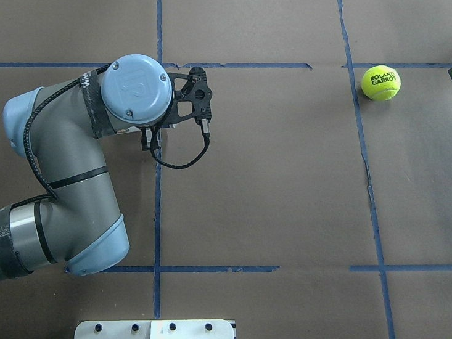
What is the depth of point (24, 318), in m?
0.727
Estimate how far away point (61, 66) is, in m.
0.894
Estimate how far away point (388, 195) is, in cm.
80.2
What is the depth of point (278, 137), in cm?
84.4
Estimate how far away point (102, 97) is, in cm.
47.4
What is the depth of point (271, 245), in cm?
76.9
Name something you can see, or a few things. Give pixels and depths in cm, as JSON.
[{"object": "yellow tennis ball", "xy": [378, 82], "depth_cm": 82.2}]
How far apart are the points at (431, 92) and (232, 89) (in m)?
0.410
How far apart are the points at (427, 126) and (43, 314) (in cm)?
79.9
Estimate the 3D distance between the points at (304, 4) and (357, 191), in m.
0.418
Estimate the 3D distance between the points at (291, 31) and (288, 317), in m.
0.565
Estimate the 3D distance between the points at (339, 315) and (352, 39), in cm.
54.8
